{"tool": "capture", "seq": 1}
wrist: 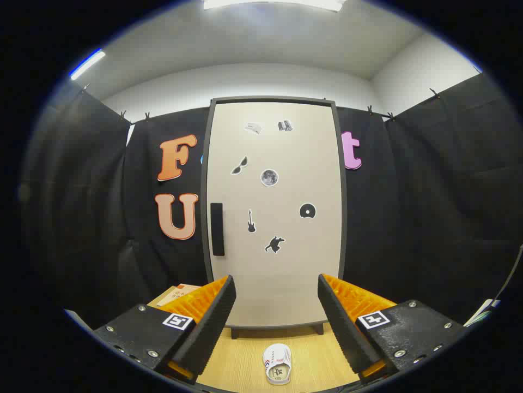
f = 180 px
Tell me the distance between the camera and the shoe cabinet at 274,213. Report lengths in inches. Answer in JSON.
{"result_in": 17.4}
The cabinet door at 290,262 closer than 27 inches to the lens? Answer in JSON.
{"result": true}
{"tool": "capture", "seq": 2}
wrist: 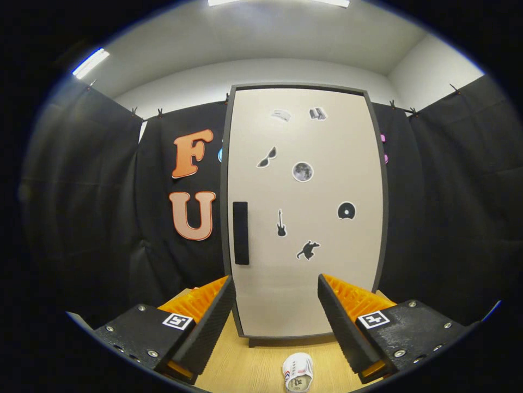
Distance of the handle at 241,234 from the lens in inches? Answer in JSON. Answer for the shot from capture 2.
{"result_in": 13.5}
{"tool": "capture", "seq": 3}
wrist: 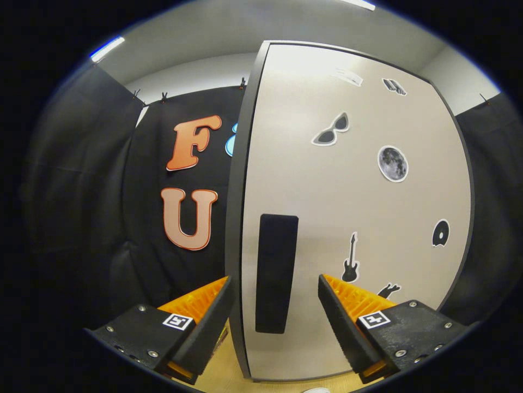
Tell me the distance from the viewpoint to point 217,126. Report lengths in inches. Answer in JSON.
{"result_in": 31.0}
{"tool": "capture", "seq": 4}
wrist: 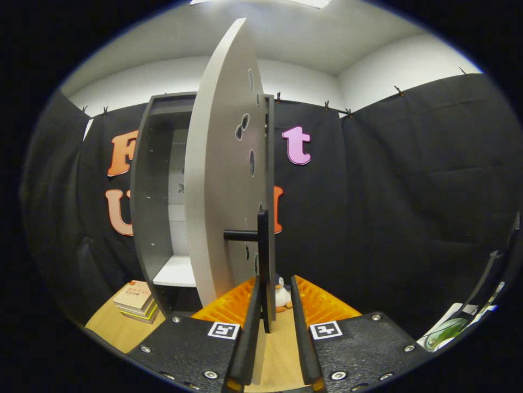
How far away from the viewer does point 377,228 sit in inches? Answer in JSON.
{"result_in": 35.2}
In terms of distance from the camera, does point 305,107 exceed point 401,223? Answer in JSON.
{"result": true}
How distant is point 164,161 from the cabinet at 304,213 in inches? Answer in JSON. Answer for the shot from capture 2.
{"result_in": 39.0}
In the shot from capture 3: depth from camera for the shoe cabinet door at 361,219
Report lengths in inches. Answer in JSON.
{"result_in": 6.3}
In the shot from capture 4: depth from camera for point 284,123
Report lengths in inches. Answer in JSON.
{"result_in": 43.8}
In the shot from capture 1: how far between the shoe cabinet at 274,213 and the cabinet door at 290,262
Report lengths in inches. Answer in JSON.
{"result_in": 6.0}
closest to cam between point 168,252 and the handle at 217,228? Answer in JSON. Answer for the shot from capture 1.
{"result": "handle at 217,228"}
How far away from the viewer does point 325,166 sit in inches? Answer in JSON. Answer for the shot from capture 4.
{"result_in": 45.1}
